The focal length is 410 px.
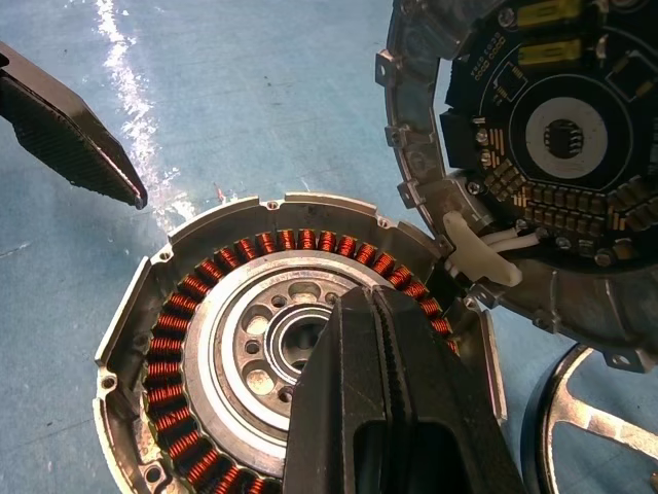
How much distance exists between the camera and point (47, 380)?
0.123 meters

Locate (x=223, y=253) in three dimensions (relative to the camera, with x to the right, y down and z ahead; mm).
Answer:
(-29, 1, 118)

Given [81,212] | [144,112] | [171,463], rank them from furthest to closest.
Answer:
1. [144,112]
2. [81,212]
3. [171,463]

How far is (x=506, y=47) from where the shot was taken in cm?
8.0

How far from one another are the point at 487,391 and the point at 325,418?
5.4 cm

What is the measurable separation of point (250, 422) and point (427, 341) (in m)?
0.045

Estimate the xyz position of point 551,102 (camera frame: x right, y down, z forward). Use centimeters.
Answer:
(4.4, -2.8, 7.8)

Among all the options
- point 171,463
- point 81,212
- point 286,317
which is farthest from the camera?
point 81,212

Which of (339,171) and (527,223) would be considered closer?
(527,223)

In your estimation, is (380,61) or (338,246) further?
(338,246)

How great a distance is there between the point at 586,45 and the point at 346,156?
132mm

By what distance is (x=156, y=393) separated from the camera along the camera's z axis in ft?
0.311

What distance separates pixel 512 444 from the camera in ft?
0.405

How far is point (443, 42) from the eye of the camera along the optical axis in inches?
3.43

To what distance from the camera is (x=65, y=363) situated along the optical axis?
0.127 metres

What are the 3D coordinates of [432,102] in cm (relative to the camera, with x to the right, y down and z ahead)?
(2.7, -3.6, 10.0)

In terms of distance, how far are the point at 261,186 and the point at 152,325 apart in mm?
88

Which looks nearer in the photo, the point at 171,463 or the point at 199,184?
the point at 171,463

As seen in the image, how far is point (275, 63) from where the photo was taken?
9.42 inches

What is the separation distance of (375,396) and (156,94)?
0.204 m

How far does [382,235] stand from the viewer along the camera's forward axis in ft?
0.424

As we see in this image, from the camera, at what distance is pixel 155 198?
16.9 cm

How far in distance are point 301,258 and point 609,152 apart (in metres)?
0.077
